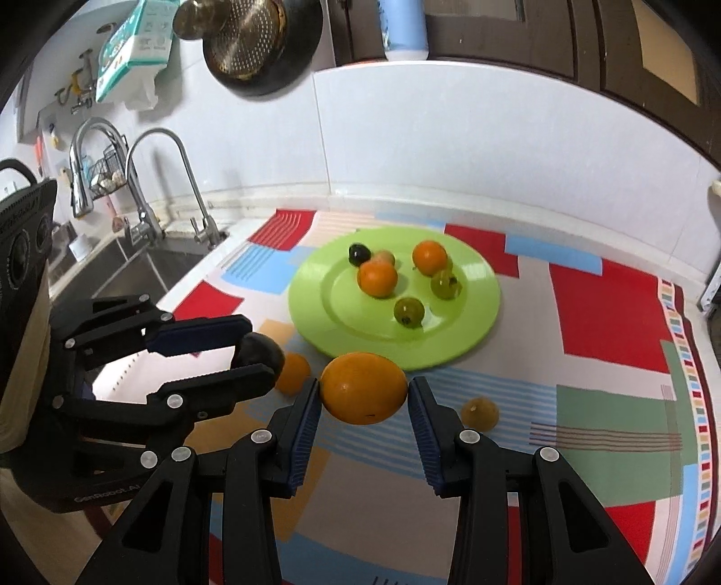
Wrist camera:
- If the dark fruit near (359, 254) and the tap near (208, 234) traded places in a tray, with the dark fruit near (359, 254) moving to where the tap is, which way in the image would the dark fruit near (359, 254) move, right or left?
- left
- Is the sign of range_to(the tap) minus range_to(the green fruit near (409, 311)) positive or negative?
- positive
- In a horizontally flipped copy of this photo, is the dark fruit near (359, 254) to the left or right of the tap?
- left
